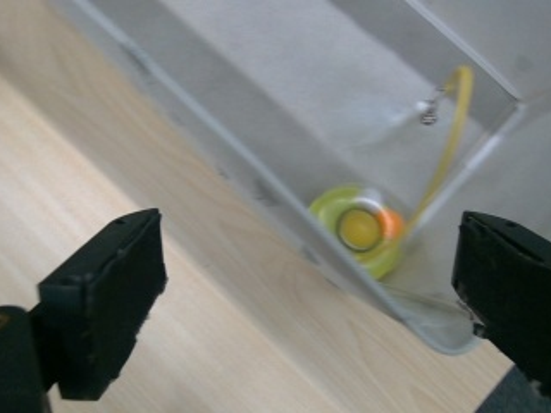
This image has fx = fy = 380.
does the spot at (148,45) sit closer to the lens than the toy at (362,231) does
Yes or no?
Answer:
no
Find the depth of the spot at (6,93). Give it in centimetres. Tell me briefly.
Answer:
About 39.0 centimetres from the camera.
How much distance separates the camera from the spot at (305,138) (centimetres)? Tell me briefly.
Answer:
Roughly 37.8 centimetres from the viewpoint.
What distance separates the spot at (55,169) from the camera (centimetres)? Tell me briefly.
Answer:
Roughly 37.8 centimetres.
Now find how far the toy at (362,231) is from the spot at (6,93). Give it in centimetres. Tell me briefly.
Answer:
Around 39.0 centimetres.
I'd like to know the distance between the spot at (148,45) and the spot at (229,255). Give it in centimetres. Tell me briefly.
Answer:
~23.5 centimetres
